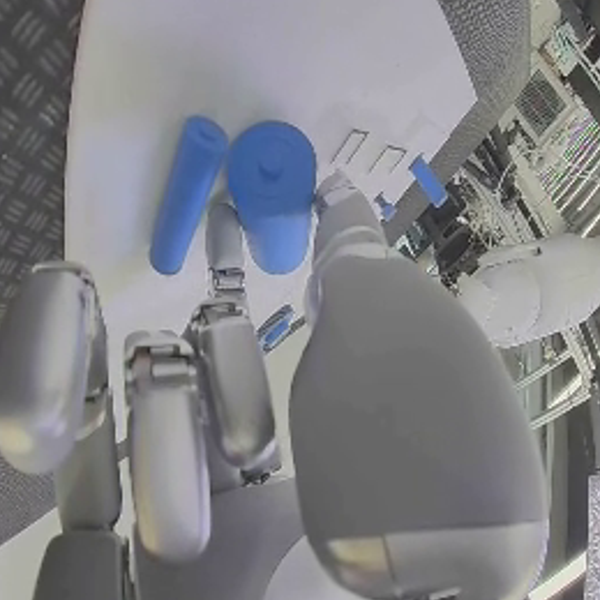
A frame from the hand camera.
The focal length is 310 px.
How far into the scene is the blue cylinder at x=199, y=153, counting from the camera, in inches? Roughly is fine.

4 in

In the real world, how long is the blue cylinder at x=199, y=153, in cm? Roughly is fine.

5 cm

